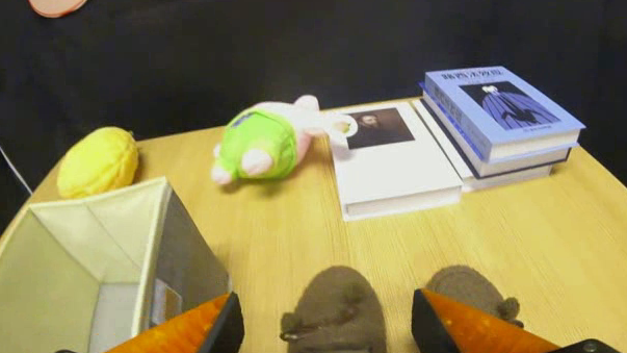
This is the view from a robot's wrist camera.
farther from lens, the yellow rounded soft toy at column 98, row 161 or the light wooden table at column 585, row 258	the yellow rounded soft toy
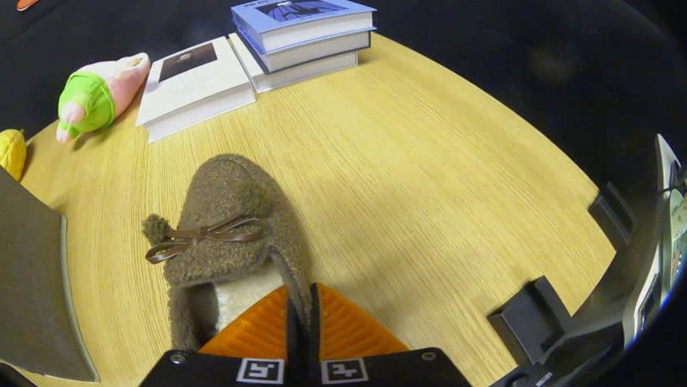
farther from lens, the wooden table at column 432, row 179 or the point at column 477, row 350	the wooden table at column 432, row 179
